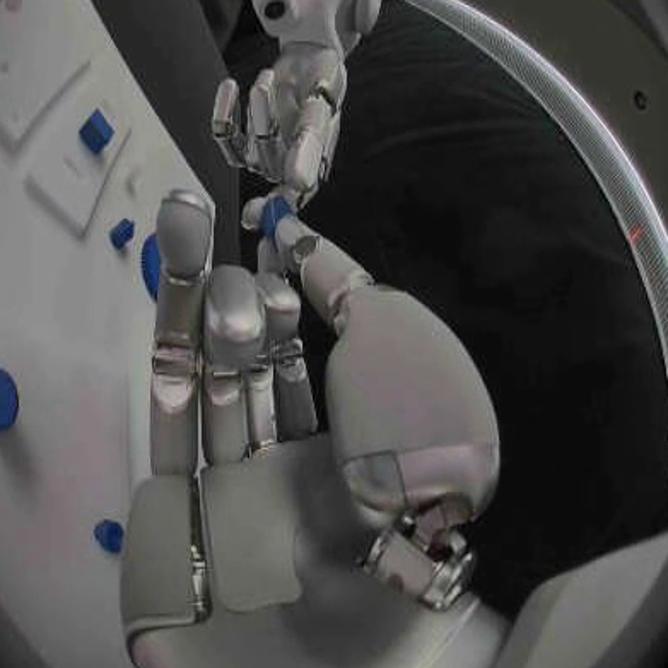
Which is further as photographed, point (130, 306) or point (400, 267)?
point (400, 267)

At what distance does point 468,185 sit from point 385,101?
550 millimetres

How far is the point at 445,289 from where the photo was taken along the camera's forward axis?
642 millimetres

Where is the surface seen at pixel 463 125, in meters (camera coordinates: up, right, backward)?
(0.735, 0.611, -0.782)

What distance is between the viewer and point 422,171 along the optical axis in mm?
755

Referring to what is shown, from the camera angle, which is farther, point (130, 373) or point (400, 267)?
point (400, 267)

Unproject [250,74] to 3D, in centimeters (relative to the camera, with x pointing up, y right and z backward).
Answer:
(136.4, -53.7, -105.6)

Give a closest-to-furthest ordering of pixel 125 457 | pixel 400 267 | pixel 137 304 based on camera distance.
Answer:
pixel 125 457 → pixel 137 304 → pixel 400 267

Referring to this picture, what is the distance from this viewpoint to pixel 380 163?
788 millimetres

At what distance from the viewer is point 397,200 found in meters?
0.74

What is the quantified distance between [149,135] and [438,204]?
81.8 cm

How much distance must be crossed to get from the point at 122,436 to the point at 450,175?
100.9cm

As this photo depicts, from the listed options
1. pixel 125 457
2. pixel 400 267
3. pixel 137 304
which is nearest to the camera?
pixel 125 457

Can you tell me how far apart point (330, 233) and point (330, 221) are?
4.2 centimetres

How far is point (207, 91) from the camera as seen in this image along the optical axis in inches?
11.35

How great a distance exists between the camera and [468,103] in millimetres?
810

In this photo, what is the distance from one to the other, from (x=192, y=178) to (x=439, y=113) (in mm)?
1119

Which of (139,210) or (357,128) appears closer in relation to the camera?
(139,210)

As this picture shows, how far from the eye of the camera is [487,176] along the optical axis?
0.70m

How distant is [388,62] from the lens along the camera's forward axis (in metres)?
0.96

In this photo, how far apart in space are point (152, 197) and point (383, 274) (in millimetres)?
624

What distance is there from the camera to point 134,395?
0.12 meters

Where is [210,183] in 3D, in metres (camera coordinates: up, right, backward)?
(0.180, -0.186, -0.287)
